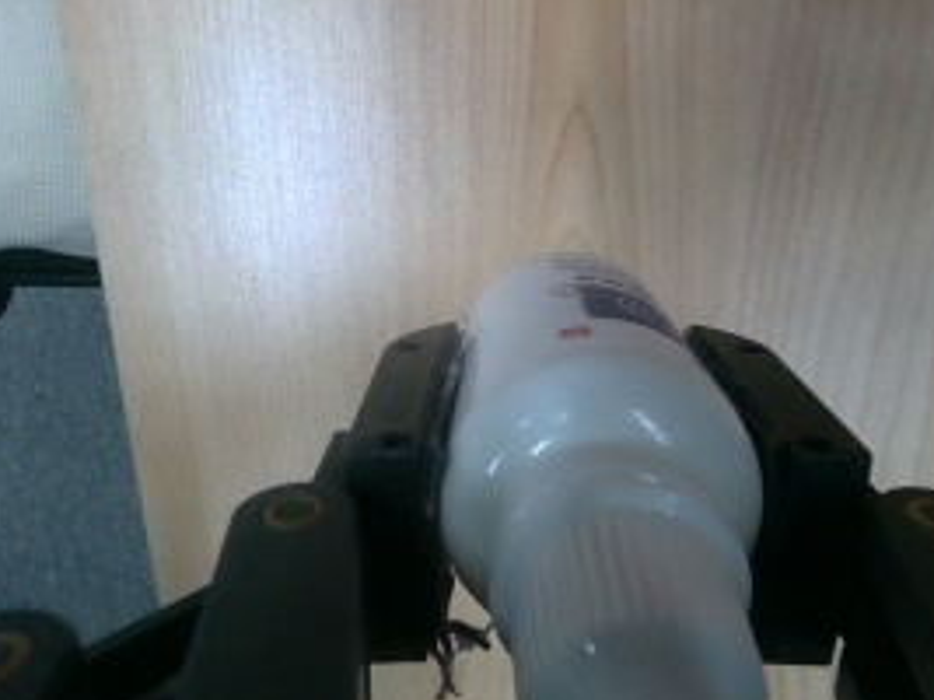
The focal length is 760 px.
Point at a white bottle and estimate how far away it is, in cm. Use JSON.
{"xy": [603, 477], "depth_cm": 6.8}
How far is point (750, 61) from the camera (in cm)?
18.2
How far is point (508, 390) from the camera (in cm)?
7.7
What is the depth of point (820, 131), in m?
0.187
